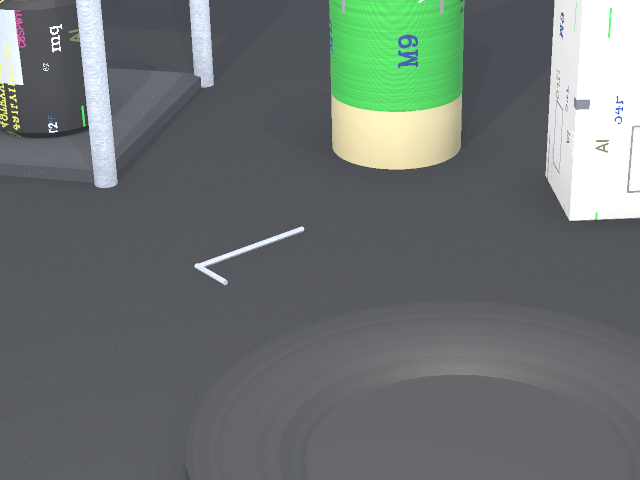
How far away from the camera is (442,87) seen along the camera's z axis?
87.7 cm

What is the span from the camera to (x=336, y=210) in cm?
83.4

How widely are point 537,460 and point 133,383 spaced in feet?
0.652

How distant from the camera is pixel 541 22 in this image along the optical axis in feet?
3.898

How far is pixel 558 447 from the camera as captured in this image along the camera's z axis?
23.24 inches

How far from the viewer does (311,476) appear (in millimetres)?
575

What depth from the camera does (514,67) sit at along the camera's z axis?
3.534ft

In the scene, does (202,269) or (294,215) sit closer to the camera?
(202,269)

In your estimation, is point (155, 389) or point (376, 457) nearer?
point (376, 457)

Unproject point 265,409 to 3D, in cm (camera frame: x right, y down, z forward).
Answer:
(-2.4, 7.6, 61.0)

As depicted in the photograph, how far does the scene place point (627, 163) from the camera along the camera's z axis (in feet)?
2.614

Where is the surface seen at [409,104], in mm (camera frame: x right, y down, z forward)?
(57, -87, 872)

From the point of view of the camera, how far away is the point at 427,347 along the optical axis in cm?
66.0

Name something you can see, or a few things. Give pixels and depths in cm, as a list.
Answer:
- hex key (241,251): 78.0 cm

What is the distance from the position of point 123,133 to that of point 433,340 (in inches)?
14.04

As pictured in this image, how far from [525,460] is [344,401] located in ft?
0.300

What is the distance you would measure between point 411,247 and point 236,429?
8.87 inches

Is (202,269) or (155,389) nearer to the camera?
(155,389)
